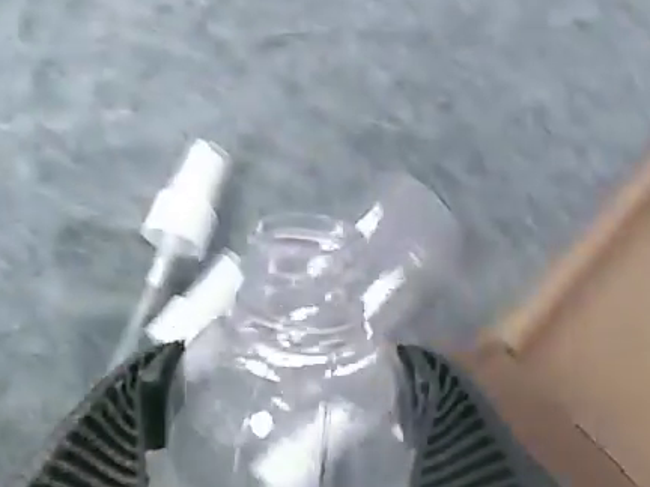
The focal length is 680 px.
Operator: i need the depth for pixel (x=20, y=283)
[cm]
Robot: 25.8
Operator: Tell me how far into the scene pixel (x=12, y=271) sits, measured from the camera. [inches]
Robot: 10.2
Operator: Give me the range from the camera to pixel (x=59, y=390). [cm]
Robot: 24.4
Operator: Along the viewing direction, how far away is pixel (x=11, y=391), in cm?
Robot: 24.0
